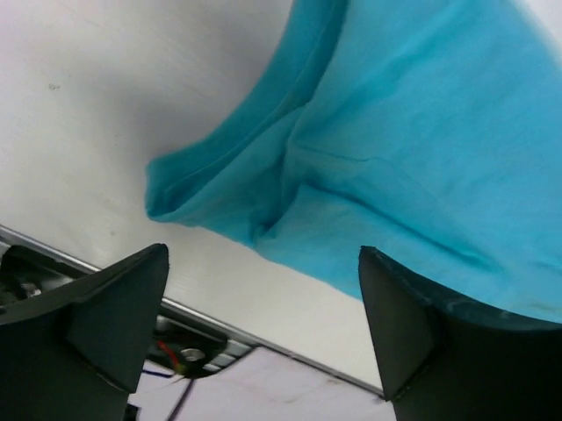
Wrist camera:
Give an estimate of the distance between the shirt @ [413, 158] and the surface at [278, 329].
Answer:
Roughly 195 millimeters
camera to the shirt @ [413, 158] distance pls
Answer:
Roughly 186 millimeters
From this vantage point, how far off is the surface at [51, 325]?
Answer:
Roughly 74 millimeters
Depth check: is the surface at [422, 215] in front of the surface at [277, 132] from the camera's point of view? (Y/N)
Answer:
N
